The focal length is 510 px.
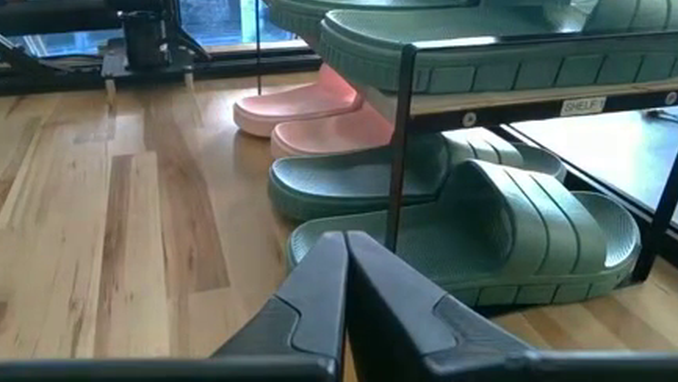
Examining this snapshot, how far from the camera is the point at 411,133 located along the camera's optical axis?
0.251 m

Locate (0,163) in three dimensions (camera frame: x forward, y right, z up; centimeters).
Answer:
(47.7, -33.6, 2.7)

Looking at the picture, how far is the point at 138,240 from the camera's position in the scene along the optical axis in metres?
0.382

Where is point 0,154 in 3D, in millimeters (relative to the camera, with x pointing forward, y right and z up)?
(493, -349, 38)

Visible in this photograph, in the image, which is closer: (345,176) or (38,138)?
(345,176)

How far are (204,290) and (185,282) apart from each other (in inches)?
0.66

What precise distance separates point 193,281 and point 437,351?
1.021 feet

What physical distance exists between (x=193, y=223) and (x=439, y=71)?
0.252 meters

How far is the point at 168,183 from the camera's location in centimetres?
45.9

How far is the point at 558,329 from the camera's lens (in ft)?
1.082

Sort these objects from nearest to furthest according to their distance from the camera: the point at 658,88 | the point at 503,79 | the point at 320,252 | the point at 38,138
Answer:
the point at 320,252, the point at 503,79, the point at 658,88, the point at 38,138

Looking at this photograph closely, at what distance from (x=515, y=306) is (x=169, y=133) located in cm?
39.6

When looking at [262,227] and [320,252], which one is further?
[262,227]

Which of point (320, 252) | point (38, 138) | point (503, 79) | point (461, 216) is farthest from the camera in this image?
point (38, 138)

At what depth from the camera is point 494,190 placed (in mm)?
359

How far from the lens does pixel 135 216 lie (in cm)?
40.9

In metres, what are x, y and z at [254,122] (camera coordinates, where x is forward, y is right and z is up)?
(0.546, -0.093, 0.075)

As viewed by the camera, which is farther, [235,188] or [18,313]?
[235,188]

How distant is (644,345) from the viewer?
1.059ft

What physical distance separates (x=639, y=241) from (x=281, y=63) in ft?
1.807

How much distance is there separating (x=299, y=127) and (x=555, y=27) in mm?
288

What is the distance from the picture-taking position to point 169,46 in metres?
0.714

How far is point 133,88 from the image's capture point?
0.680 m
